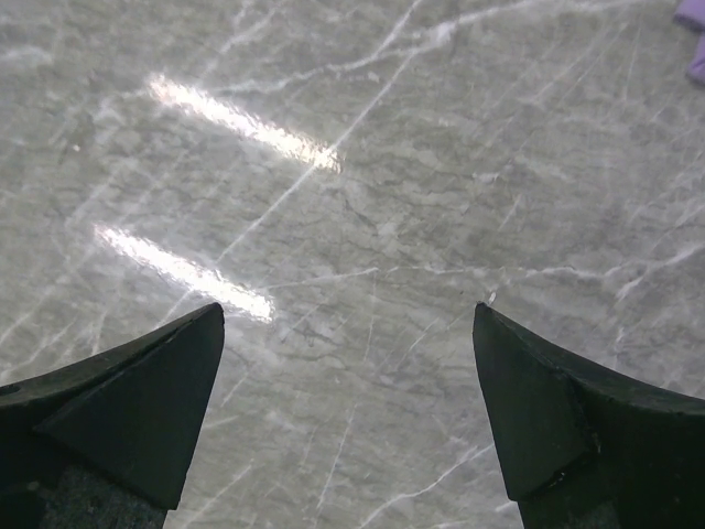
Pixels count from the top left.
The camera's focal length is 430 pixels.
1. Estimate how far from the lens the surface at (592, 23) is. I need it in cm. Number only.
28.6
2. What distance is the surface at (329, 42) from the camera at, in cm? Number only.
30.4
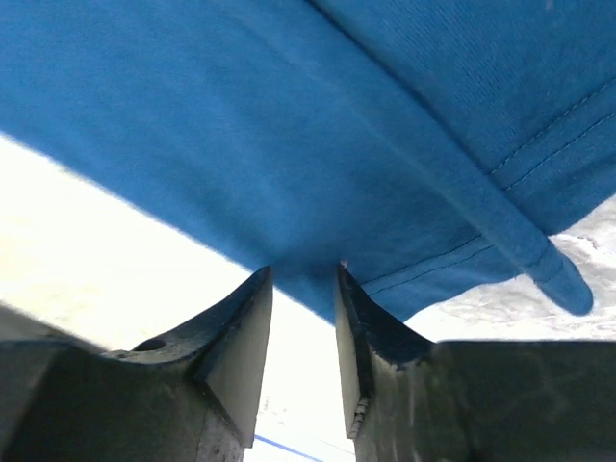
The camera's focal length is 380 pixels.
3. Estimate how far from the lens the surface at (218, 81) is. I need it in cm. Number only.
10.2
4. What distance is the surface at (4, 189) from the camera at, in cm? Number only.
16.7
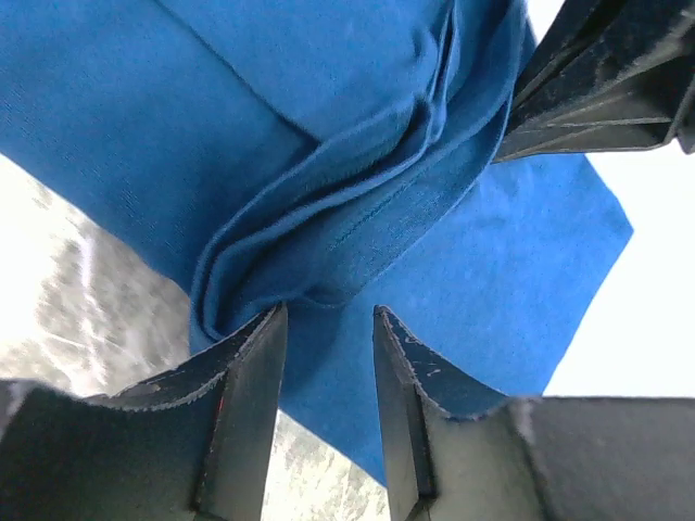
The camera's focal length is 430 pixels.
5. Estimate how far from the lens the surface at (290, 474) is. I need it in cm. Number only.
17.3
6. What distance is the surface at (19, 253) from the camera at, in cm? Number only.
12.2
